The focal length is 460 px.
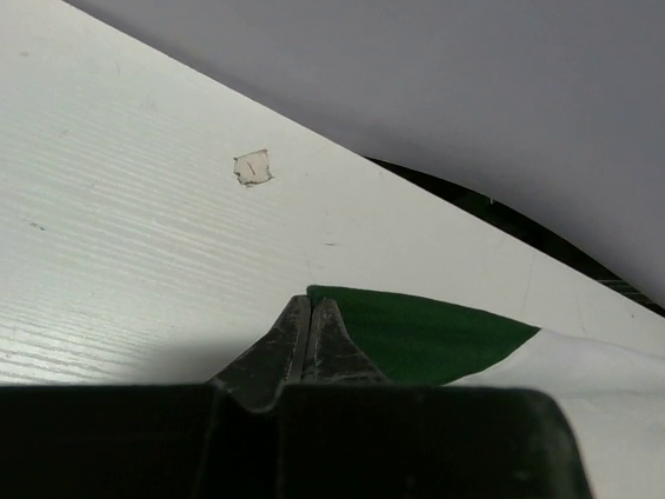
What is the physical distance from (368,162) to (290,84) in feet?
0.275

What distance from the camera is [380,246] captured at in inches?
13.22

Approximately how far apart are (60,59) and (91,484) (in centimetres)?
27.2

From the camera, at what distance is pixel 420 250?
36.1 cm

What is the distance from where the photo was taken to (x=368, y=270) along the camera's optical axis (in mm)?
322

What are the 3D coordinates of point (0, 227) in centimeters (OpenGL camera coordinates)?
(-14.5, 1.0, -20.0)

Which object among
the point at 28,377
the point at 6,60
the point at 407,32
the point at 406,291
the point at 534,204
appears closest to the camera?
the point at 28,377

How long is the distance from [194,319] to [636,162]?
38.9 cm

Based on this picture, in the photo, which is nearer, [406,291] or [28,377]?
[28,377]

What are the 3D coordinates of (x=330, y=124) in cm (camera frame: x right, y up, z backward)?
(-0.2, 9.5, -35.2)

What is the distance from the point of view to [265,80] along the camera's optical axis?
315mm

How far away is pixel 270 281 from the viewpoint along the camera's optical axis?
0.891 feet

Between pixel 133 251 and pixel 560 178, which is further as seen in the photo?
pixel 560 178

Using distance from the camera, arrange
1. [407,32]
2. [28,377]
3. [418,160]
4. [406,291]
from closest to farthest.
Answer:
[28,377] → [407,32] → [406,291] → [418,160]

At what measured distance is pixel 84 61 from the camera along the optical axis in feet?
0.815

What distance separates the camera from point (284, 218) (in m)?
0.293

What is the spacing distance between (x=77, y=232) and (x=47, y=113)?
6.3 cm

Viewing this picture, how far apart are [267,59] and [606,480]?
461 millimetres

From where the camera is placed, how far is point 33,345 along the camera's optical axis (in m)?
0.192

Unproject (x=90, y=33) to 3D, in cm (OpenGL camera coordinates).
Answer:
(-13.4, 12.0, -25.5)

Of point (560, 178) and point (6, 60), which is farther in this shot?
point (560, 178)

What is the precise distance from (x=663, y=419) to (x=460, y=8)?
49.8 cm

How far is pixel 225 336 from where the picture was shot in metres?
0.244
